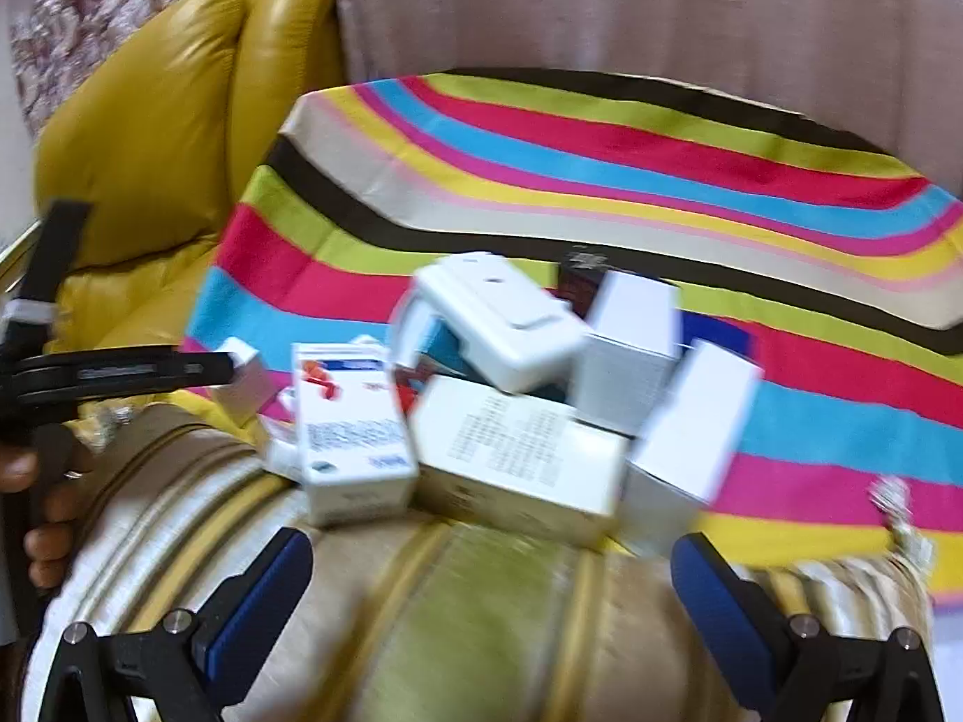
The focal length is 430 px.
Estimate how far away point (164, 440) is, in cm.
19.6
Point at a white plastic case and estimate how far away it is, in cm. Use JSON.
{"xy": [500, 320], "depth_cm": 19.6}
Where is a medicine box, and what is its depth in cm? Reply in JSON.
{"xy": [353, 431], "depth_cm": 15.5}
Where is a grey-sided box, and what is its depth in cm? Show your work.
Pixel: (633, 348)
Edge pixels: (586, 342), (675, 368)
Size in the image = √((675 − 586)² + (368 − 342)²) = 93 px
True size ≈ 3.6 cm
Distance from the camera = focal length × true size ÷ size in the image = 430 × 3.6 ÷ 93 = 16.6 cm
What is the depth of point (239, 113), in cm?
37.7
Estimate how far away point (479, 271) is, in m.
0.22
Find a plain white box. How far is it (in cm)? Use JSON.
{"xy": [687, 426], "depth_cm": 16.1}
